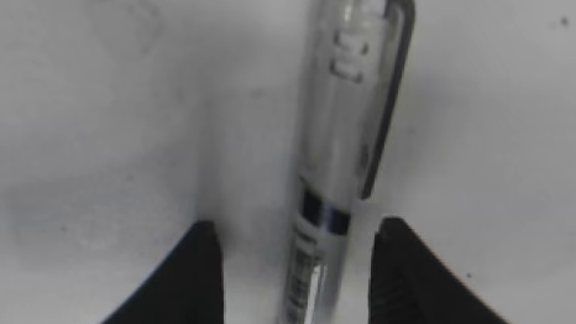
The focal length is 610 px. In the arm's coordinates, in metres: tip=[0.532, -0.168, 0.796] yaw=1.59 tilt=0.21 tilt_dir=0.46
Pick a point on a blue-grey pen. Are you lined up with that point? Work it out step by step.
Blue-grey pen: pixel (365, 21)
Where the gripper would land: (294, 237)
Offset right in the image ≈ 0.011 m
Offset up in the image ≈ 0.048 m
Image right, in the arm's axes = (cos(yaw), sin(yaw)) = (cos(1.59), sin(1.59)) = (-0.019, 1.000)
Image up, in the arm's axes = (-sin(yaw), cos(yaw)) = (-1.000, -0.019)
Move = offset right × image right + offset up × image up = 0.011 × (-0.019, 1.000) + 0.048 × (-1.000, -0.019) = (-0.048, 0.010) m
New position = tip + move = (0.532, -0.168) + (-0.048, 0.010) = (0.484, -0.158) m
Length of the move = √((-0.048)² + 0.010²) = 0.049 m
Lined up (within 0.02 m)? 0.049 ≥ 0.02, so no
